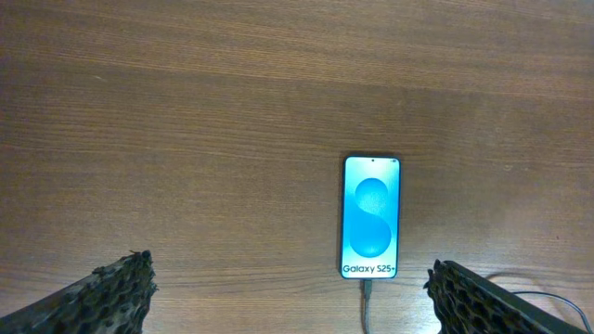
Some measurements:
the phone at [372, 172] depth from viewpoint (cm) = 39
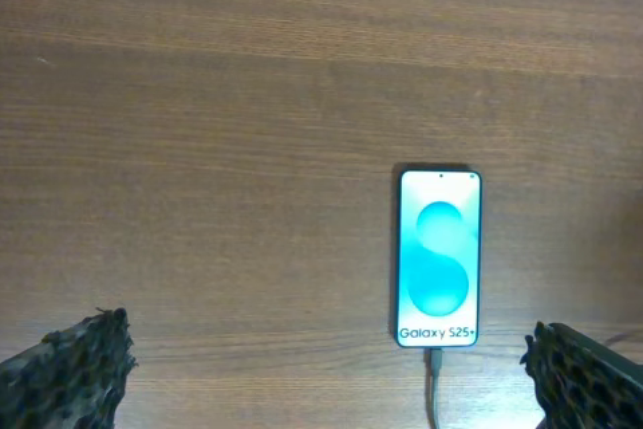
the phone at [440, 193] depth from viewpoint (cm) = 39
